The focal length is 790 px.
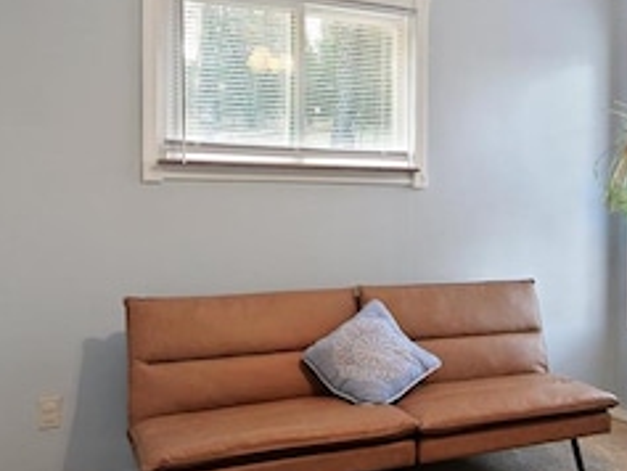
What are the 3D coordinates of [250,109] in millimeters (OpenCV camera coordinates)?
(-257, -565, 3674)

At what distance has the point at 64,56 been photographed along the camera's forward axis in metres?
3.43

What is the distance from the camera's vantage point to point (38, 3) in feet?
11.1

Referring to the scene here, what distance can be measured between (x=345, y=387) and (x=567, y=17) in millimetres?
2373

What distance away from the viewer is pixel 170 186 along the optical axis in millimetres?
3565

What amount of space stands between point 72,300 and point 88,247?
0.22 metres

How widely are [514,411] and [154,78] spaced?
6.61 ft

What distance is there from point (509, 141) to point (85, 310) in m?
2.13

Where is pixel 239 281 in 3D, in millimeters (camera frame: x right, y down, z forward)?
(-295, 198, 3653)

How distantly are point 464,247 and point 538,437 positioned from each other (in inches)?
46.3

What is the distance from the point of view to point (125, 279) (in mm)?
3526

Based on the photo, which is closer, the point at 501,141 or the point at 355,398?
the point at 355,398

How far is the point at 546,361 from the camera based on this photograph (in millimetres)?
3697

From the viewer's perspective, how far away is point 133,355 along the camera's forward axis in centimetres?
324

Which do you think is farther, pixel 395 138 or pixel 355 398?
pixel 395 138

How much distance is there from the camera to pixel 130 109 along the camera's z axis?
138 inches

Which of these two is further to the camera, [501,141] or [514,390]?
[501,141]

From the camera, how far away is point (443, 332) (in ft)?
11.8

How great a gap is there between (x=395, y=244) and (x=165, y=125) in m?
1.17

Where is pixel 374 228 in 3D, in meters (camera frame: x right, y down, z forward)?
(0.31, -0.03, 3.83)

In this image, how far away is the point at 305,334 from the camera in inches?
135
